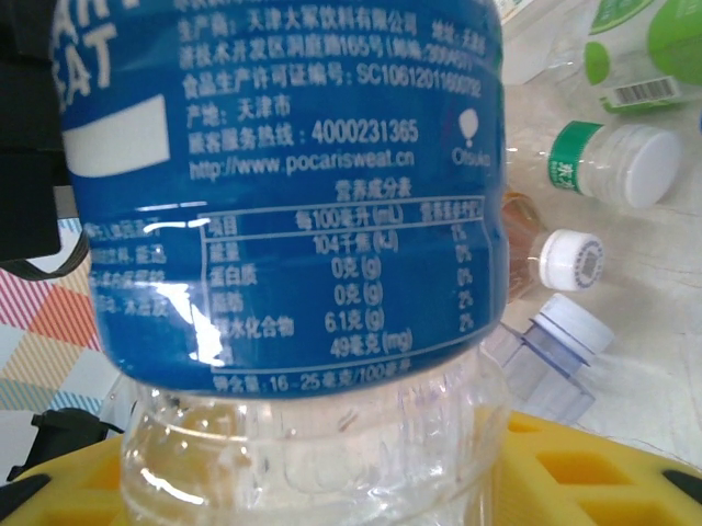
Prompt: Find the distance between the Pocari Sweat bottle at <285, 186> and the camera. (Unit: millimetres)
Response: Roughly 54 millimetres.

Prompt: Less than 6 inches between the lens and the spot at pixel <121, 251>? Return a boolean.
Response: true

